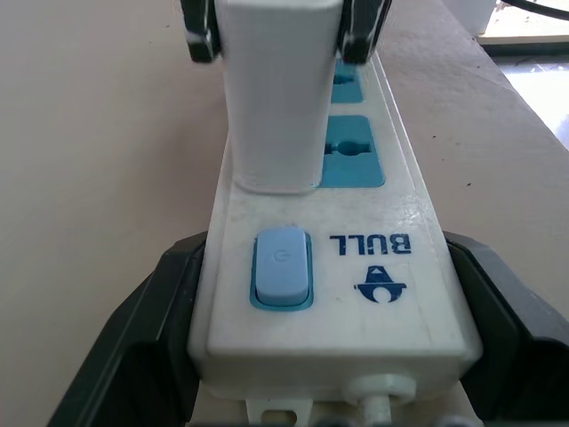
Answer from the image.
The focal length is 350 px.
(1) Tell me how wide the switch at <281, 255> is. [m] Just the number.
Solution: 0.011
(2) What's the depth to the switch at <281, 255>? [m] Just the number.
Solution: 0.077
